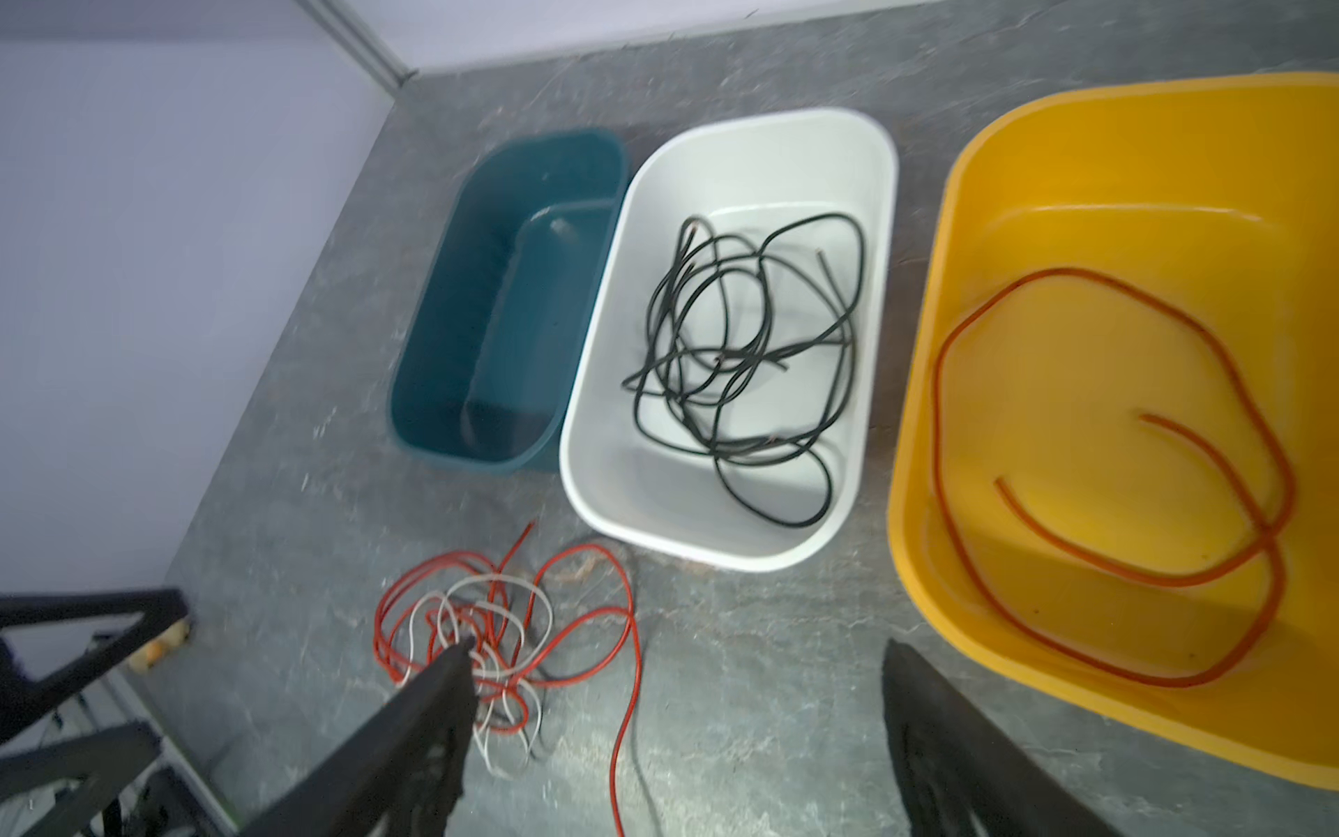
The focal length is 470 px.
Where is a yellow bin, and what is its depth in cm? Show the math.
Pixel: (914, 434)
Opposite edges: (1113, 88), (1113, 718)
Size in pixels = 718 - 88 = 630 px
Physical size ≈ 24.4 cm
Distance = focal length × physical size / size in pixels = 470 × 24.4 / 630 = 18.2 cm
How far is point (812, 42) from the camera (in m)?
0.375
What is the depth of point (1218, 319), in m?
0.223
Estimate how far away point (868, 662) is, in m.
0.241
